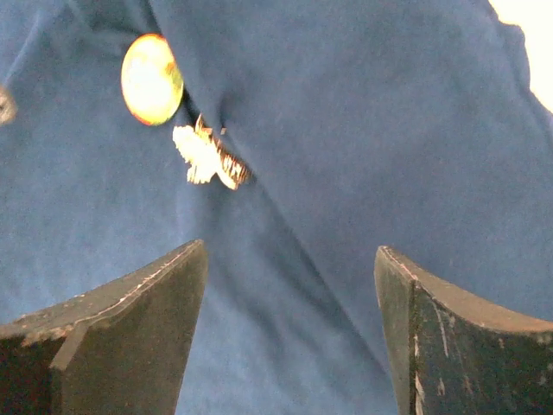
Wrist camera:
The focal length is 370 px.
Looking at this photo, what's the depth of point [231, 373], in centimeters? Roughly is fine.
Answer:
Somewhere near 19 cm.
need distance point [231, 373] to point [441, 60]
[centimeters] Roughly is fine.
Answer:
Roughly 18 cm.
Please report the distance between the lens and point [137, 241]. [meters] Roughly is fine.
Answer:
About 0.21 m.
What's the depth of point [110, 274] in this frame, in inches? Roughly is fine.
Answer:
Around 8 in.
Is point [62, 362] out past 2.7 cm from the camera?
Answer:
yes
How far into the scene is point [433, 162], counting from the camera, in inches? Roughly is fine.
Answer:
The depth is 7 in.
